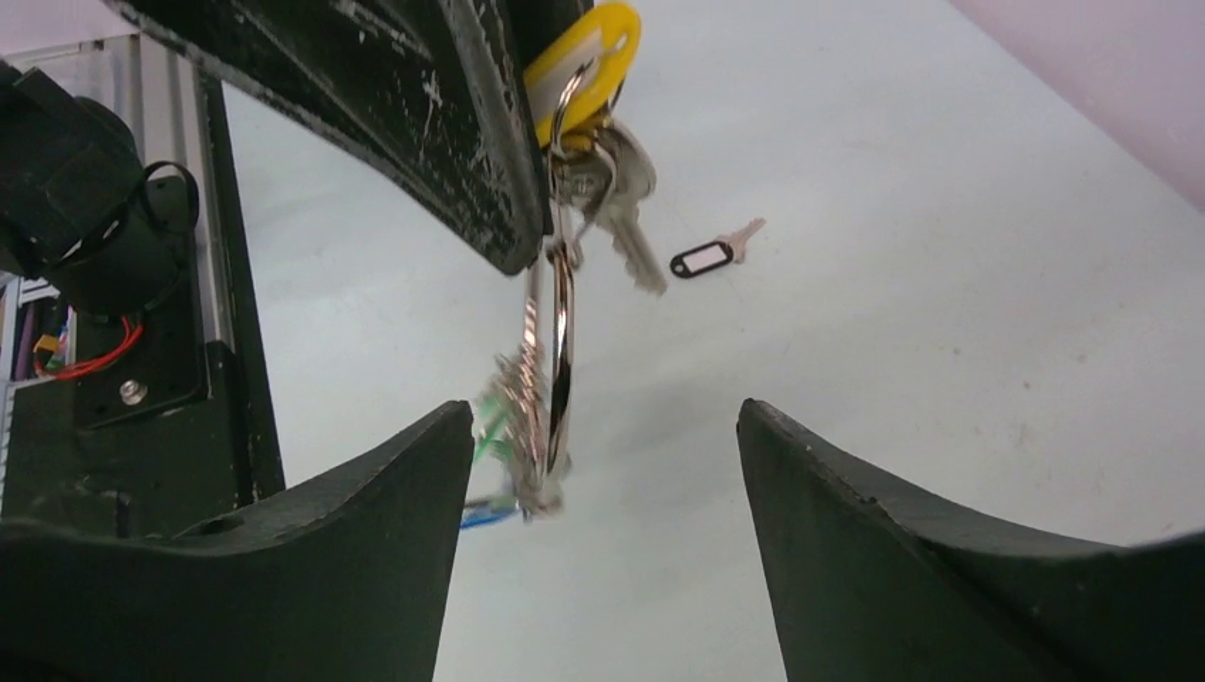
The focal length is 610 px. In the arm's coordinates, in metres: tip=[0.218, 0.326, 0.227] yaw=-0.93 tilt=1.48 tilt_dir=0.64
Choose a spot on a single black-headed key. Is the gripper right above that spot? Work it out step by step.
Single black-headed key: pixel (702, 259)
Going straight down, the gripper lands at: (596, 596)
Error right in the picture ≈ 0.073 m
Error up in the picture ≈ 0.228 m
Picture right, in the arm's axes = (cos(yaw), sin(yaw)) = (cos(-0.93), sin(-0.93)) = (0.598, -0.802)
Picture up, in the arm's axes = (-sin(yaw), cos(yaw)) = (0.802, 0.598)
Move = error right * picture right + error up * picture up = 0.073 * (0.598, -0.802) + 0.228 * (0.802, 0.598) = (0.227, 0.078) m
Goal = tip + move = (0.218, 0.326) + (0.227, 0.078) = (0.445, 0.404) m
Length of the move = sqrt(0.227^2 + 0.078^2) = 0.240 m
Lined up (within 0.02 m)? 0.240 >= 0.02, so no
